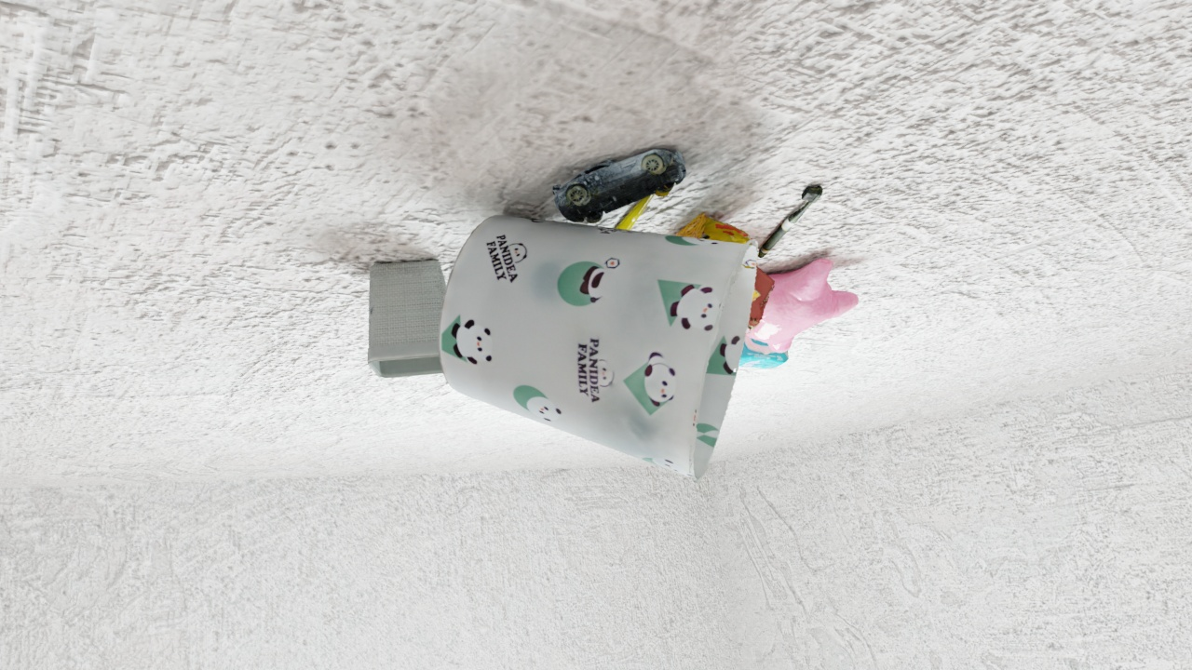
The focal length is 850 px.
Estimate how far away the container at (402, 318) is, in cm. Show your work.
Edge pixels: (407, 260), (406, 376)
Real span ≈ 13.0 cm
Span in pixels = √((407 - 406)² + (376 - 260)²) = 116 px
Depth = focal length · real span / span in pixels = 850 · 13.0 / 116 = 95.3 cm
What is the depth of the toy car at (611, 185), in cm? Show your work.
Edge pixels: (558, 209), (682, 157)
Real span ≈ 12.0 cm
Span in pixels = √((682 - 558)² + (209 - 157)²) = 134 px
Depth = focal length · real span / span in pixels = 850 · 12.0 / 134 = 76.1 cm
